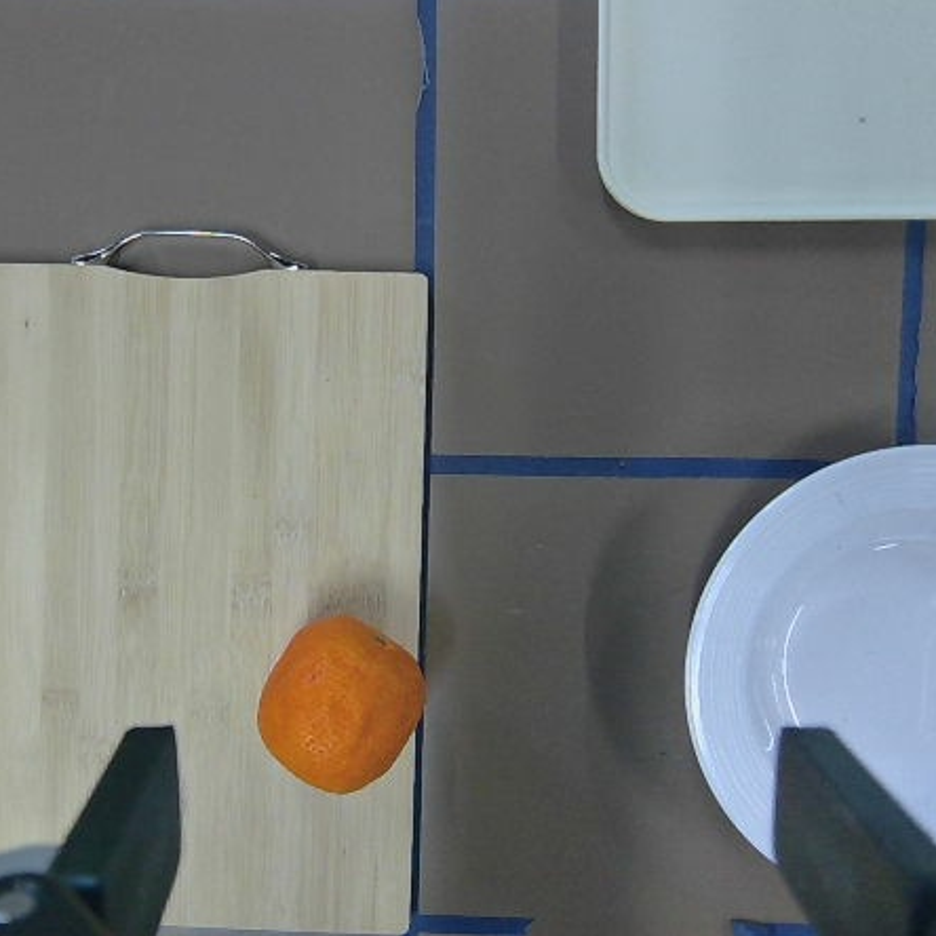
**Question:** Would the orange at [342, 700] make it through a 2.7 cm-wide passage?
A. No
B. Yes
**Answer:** A. No

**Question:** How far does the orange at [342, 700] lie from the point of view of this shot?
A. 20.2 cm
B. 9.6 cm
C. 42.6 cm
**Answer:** C. 42.6 cm

